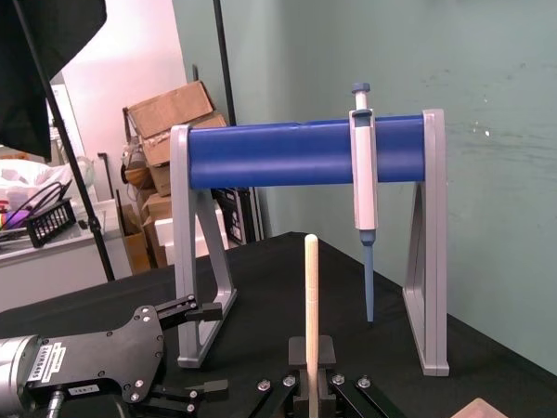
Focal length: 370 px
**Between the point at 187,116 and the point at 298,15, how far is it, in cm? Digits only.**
76.8

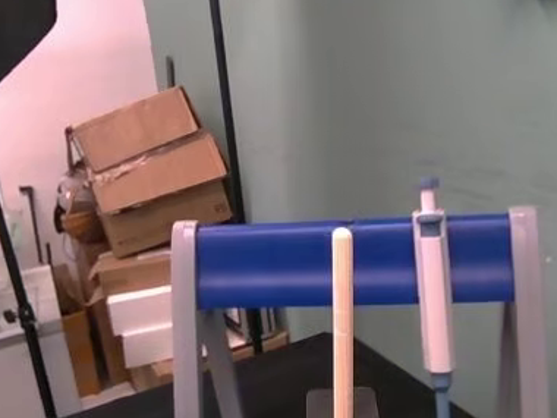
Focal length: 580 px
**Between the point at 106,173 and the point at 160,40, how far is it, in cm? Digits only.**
92.4

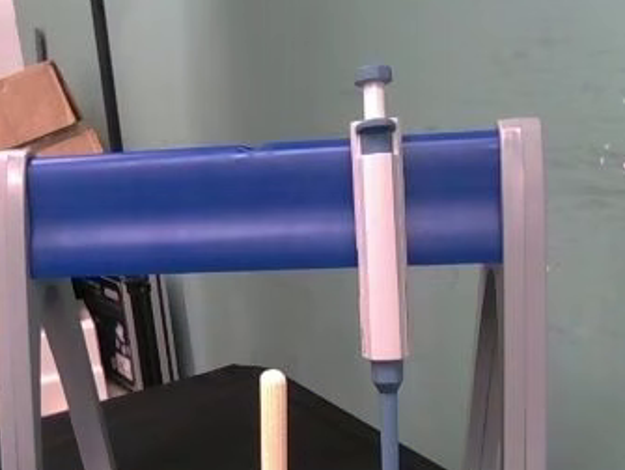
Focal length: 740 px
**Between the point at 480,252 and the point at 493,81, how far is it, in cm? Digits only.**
49.0

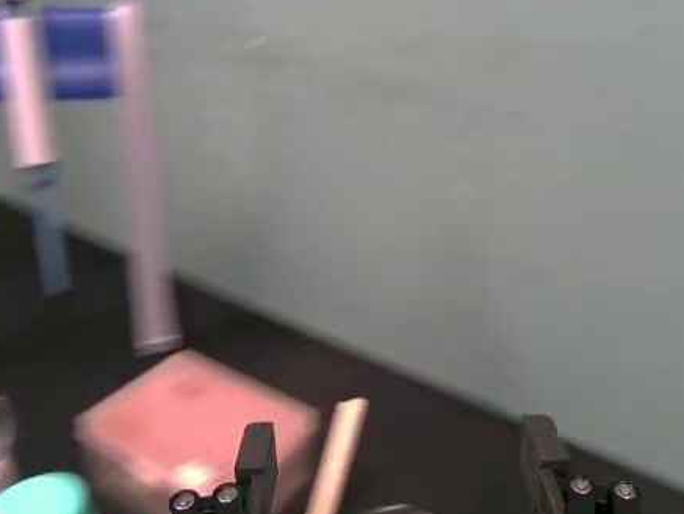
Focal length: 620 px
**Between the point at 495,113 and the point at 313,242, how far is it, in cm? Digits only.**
34.3

